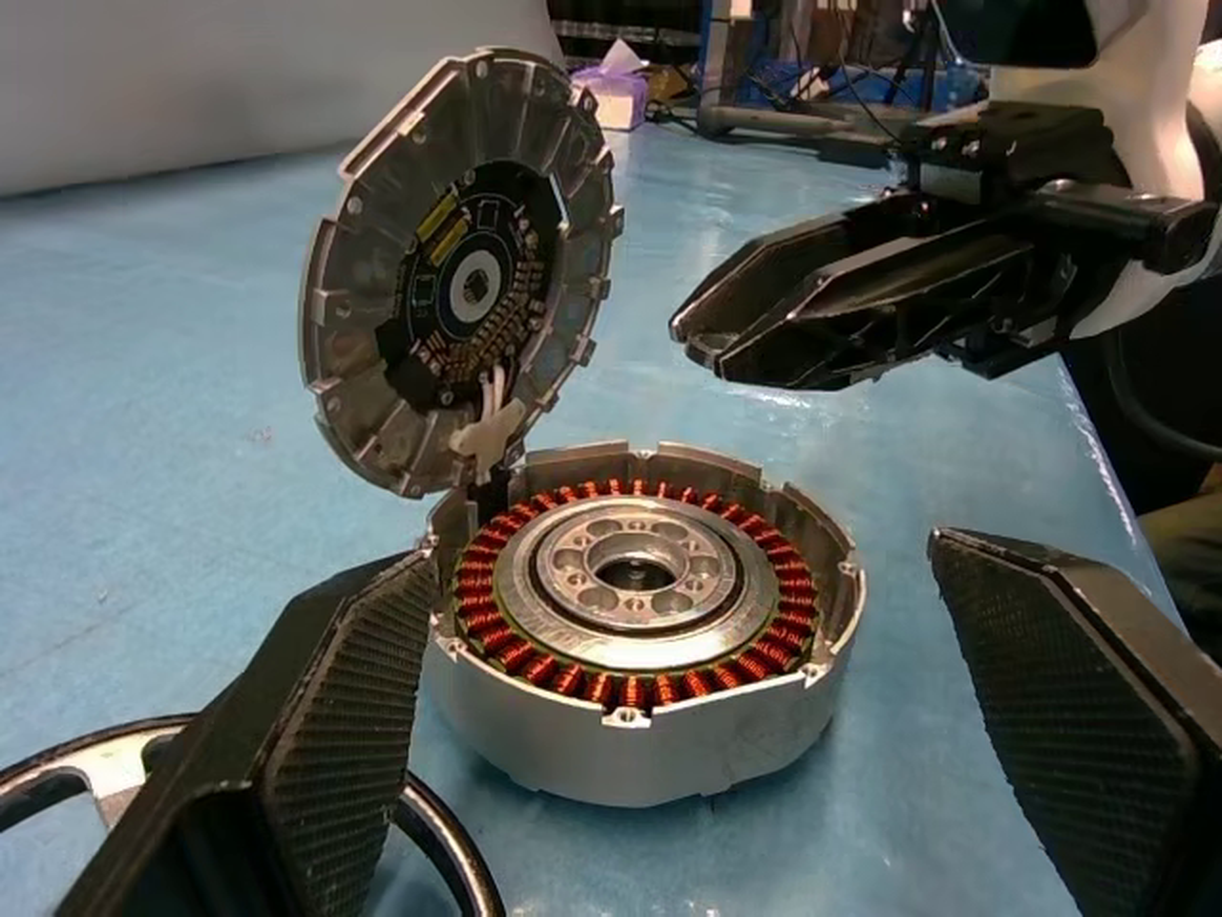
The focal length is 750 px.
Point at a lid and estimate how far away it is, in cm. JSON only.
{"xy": [455, 285], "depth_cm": 15.3}
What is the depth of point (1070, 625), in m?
0.074
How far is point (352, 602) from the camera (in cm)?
8.0
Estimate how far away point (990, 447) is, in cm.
28.3
